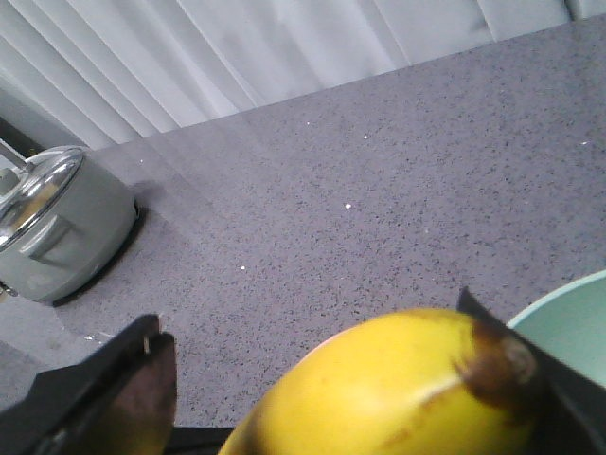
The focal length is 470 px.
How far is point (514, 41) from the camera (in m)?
0.556
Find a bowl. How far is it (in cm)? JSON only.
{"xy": [564, 322], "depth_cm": 23.5}
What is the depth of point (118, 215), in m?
0.778
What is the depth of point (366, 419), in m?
0.077
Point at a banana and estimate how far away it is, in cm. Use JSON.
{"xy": [428, 381], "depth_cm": 7.8}
